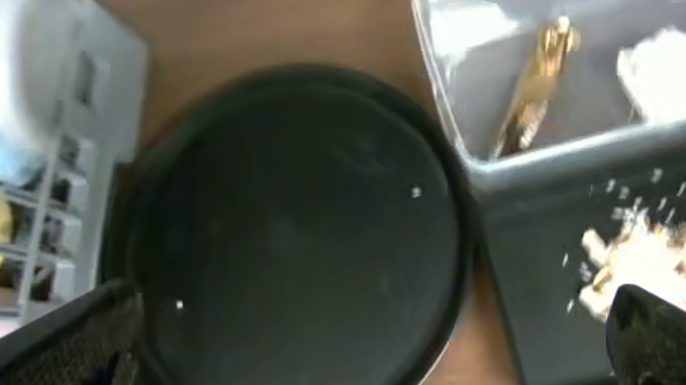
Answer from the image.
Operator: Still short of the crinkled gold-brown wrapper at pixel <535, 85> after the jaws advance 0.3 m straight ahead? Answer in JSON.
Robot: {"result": true}
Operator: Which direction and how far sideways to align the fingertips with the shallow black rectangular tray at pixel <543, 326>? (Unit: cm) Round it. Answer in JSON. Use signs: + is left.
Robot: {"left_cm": -14}
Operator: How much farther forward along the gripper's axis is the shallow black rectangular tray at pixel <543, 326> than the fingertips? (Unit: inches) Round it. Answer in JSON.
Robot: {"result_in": 9}
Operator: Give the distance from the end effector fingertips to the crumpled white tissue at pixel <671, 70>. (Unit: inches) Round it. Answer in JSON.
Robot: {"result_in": 17}
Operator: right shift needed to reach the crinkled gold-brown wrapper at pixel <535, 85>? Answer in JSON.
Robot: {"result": true}
